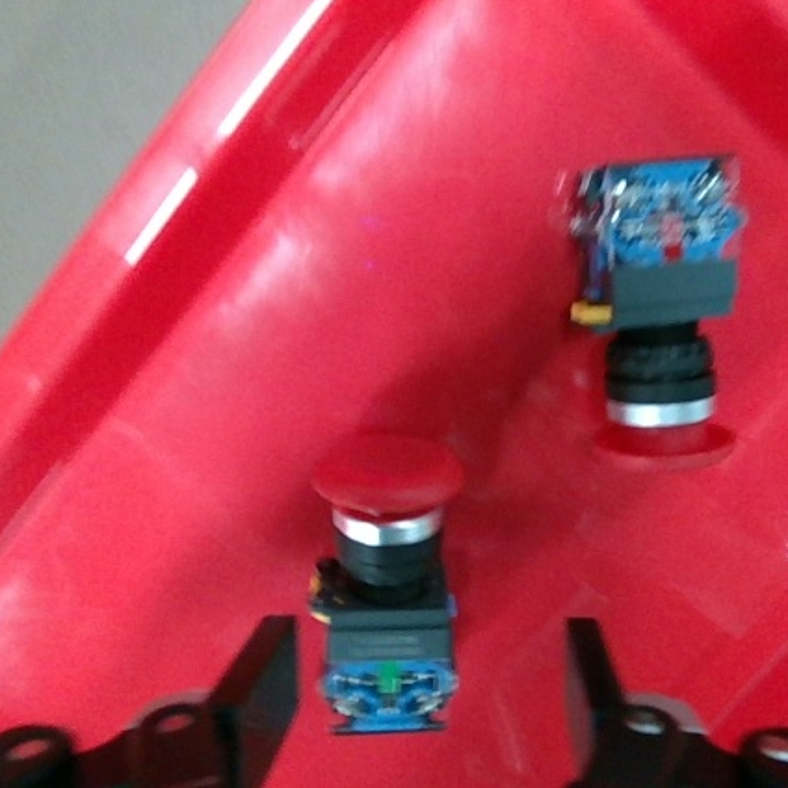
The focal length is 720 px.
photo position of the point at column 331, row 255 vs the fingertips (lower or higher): higher
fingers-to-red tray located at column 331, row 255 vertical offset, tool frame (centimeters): up by 9
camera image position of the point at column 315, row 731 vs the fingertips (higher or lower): lower
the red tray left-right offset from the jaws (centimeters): left by 3
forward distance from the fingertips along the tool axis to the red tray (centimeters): 4
